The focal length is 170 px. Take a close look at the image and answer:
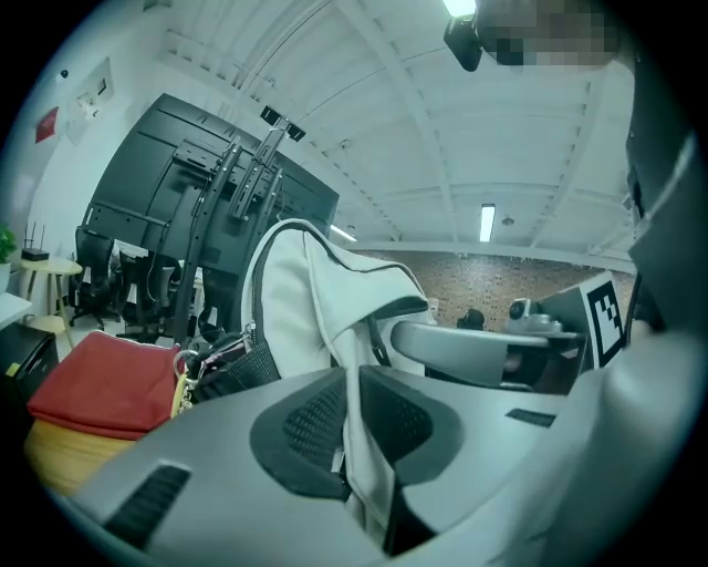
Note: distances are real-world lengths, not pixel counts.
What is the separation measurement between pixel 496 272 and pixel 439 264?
1.318 m

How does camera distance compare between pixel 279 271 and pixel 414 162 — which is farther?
pixel 414 162

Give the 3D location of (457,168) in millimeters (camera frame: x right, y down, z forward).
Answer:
(1456, -1559, 1832)

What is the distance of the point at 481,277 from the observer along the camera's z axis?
3172mm

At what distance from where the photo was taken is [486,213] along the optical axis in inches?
76.29

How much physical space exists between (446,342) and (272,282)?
12.8cm

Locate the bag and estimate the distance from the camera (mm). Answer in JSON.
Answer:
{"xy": [299, 288], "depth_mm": 135}

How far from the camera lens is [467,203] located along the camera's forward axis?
2.438 meters

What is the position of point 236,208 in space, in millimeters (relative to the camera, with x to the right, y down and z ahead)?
(-471, -295, 568)

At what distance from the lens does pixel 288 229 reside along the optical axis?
161 millimetres

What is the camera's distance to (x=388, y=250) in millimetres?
4735

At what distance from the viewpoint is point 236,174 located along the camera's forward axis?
21.37 inches

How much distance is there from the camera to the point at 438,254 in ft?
12.773

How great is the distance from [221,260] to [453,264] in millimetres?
4253

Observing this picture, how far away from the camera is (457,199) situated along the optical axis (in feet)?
8.060

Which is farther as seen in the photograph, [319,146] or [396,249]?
[396,249]

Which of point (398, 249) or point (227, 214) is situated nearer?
point (227, 214)

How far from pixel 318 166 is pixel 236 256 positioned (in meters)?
2.362
